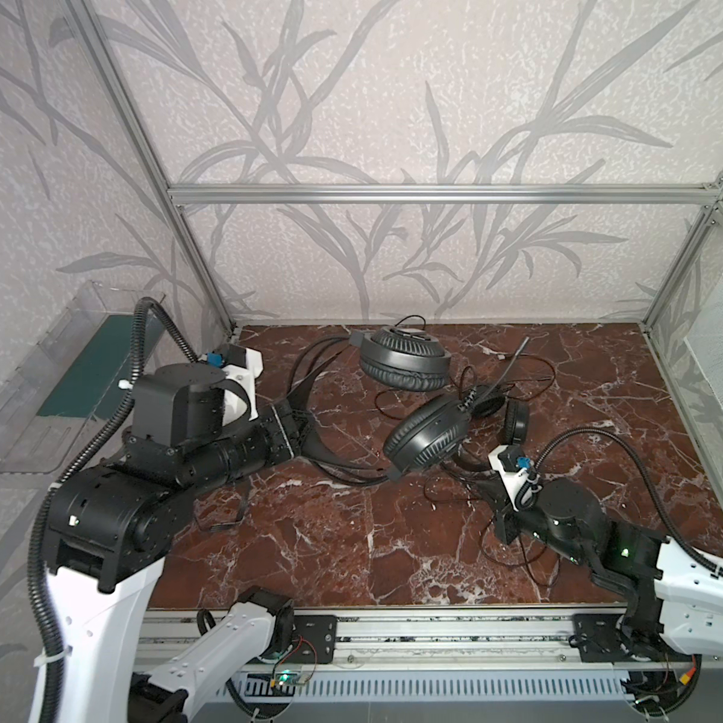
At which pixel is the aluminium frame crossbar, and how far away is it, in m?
(178, 194), 0.957 m
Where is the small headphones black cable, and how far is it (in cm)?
(501, 356), 116.0 cm
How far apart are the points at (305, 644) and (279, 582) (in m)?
0.12
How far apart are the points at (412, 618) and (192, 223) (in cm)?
96.1
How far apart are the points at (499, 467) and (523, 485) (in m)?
0.04
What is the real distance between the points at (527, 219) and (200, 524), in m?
0.97
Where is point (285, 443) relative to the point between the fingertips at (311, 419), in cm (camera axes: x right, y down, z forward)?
-0.1, 1.1, -10.9
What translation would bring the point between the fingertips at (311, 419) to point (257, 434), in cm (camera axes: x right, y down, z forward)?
-3.1, 0.1, -10.7
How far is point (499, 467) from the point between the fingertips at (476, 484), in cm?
11.6
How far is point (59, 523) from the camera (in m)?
0.33
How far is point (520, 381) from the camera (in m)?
1.11
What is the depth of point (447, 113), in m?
0.86
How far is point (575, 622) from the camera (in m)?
0.77
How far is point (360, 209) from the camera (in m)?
1.02
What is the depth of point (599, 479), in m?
0.94
